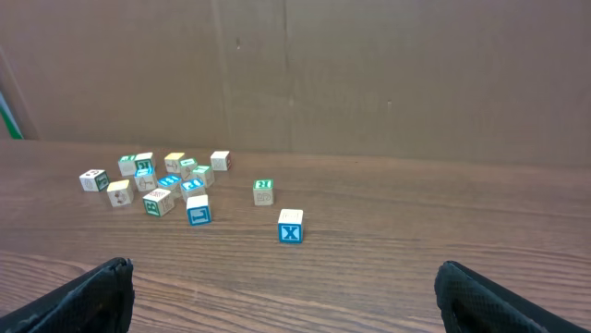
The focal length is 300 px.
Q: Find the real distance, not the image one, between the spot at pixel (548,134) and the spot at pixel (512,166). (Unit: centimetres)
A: 7.7 cm
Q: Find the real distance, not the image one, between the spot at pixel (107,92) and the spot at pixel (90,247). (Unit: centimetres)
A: 48.2 cm
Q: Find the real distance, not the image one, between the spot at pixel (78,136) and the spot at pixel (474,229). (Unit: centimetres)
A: 96.2 cm
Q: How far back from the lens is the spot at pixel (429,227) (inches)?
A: 15.8 in
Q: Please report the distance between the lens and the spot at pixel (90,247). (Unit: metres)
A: 0.396 m
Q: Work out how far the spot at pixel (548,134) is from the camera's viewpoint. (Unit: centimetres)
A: 52.2 cm
